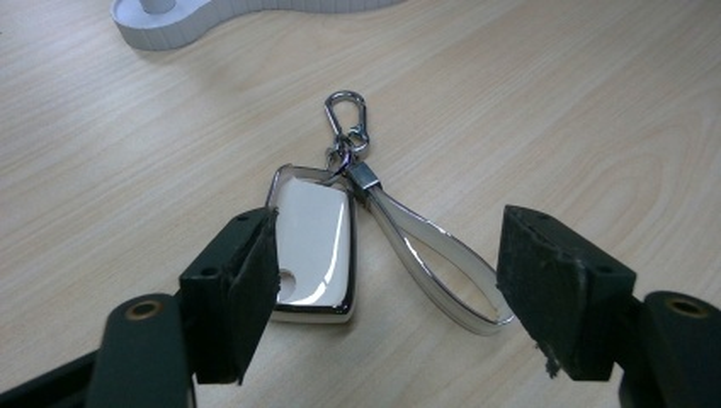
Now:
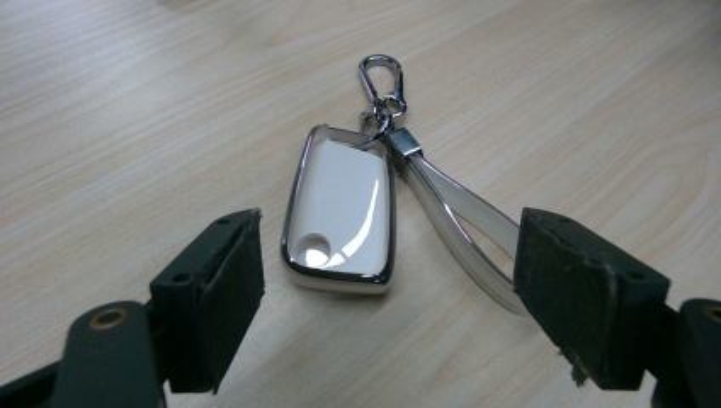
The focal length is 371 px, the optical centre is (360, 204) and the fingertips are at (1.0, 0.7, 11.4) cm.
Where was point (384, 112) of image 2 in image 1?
[345, 148]
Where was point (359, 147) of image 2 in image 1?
[323, 182]
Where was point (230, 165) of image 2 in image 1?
[205, 208]
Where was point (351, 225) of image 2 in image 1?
[316, 259]
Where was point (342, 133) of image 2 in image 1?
[306, 171]
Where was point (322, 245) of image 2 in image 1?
[290, 280]
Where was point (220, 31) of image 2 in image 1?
[196, 79]
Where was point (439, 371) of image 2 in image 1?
[402, 394]
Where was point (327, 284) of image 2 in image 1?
[295, 317]
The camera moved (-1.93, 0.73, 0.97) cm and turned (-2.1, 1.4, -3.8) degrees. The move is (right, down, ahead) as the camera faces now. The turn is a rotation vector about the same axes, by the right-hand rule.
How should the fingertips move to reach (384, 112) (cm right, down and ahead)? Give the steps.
In image 1: (345, 148)
Lens distortion: small
With the camera's turn undone = (345, 148) rotated by (2.1, -1.4, 3.8) degrees = (340, 133)
Parallax in x = 340 − 384 = -44 px
Pixels from centre = 340 − 360 = -20 px
Depth = (focal length × move right − pixels from centre × move ahead) / parallax = (371 × (-1.93) − (-20) × 0.97) / (-44) = (-716.03 − (-19.4)) / (-44) = -696.63 / (-44) = 15.8 cm
Right of the camera = (x − centre x) × depth / focal length = (384 − 360) × 15.8 / 371 = 1.0 cm
Down from the camera = (y − centre y) × depth / focal length = (112 − 204) × 15.8 / 371 = -3.9 cm
Offset = (right, down, depth) − fingertips = (1.0, -3.9, 15.8) − (1.0, 0.7, 11.4) = (0.0, -4.6, 4.4) cm
Would the fingertips close on that exact spot? no
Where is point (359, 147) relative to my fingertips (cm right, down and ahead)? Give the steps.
In image 1: (323, 182)
Lens distortion: small
With the camera's turn undone = (323, 182) rotated by (2.1, -1.4, 3.8) degrees = (316, 166)
Parallax in x = 316 − 359 = -43 px
Pixels from centre = 316 − 360 = -44 px
Depth = (focal length × move right − pixels from centre × move ahead) / parallax = (371 × (-1.93) − (-44) × 0.97) / (-43) = (-716.03 − (-42.68)) / (-43) = -673.35 / (-43) = 15.7 cm
Right of the camera = (x − centre x) × depth / focal length = (359 − 360) × 15.7 / 371 = 0.0 cm
Down from the camera = (y − centre y) × depth / focal length = (147 − 204) × 15.7 / 371 = -2.4 cm
Offset = (right, down, depth) − fingertips = (0.0, -2.4, 15.7) − (1.0, 0.7, 11.4) = (-1.0, -3.1, 4.3) cm
Would the fingertips close on that exact spot? no
